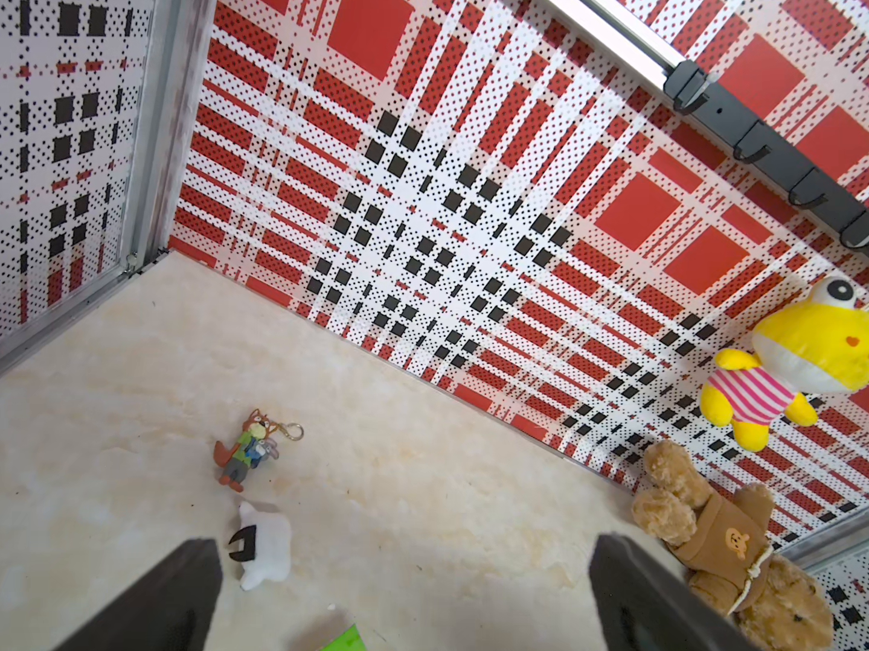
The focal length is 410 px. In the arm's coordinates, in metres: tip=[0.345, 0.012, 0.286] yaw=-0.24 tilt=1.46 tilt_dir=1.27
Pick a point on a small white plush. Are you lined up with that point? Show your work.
Small white plush: at (264, 551)
Going straight down, the gripper lands: below the picture
Gap right in the picture ≈ 0.013 m
Gap up in the picture ≈ 0.124 m
Picture right, in the arm's axes = (cos(yaw), sin(yaw)) = (cos(-0.24), sin(-0.24)) = (0.971, -0.238)
Picture up, in the arm's axes = (-sin(yaw), cos(yaw)) = (0.238, 0.971)
Move = gap right × picture right + gap up × picture up = 0.013 × (0.971, -0.238) + 0.124 × (0.238, 0.971) = (0.042, 0.117) m
New position = tip + move = (0.345, 0.012) + (0.042, 0.117) = (0.387, 0.129) m
Distance to move = √(0.042² + 0.117²) = 0.124 m
Lined up (within 0.02 m)? 0.124 ≥ 0.02, so no
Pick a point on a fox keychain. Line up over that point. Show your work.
Fox keychain: at (251, 449)
Going straight down, the gripper lands: below the picture
Gap right in the picture ≈ -0.023 m
Gap up in the picture ≈ 0.208 m
Picture right, in the arm's axes = (cos(yaw), sin(yaw)) = (cos(-0.24), sin(-0.24)) = (0.971, -0.238)
Picture up, in the arm's axes = (-sin(yaw), cos(yaw)) = (0.238, 0.971)
Move = gap right × picture right + gap up × picture up = -0.023 × (0.971, -0.238) + 0.208 × (0.238, 0.971) = (0.027, 0.207) m
New position = tip + move = (0.345, 0.012) + (0.027, 0.207) = (0.372, 0.219) m
Distance to move = √(0.027² + 0.207²) = 0.209 m
Lined up before moving (within 0.02 m)? 0.209 ≥ 0.02, so no
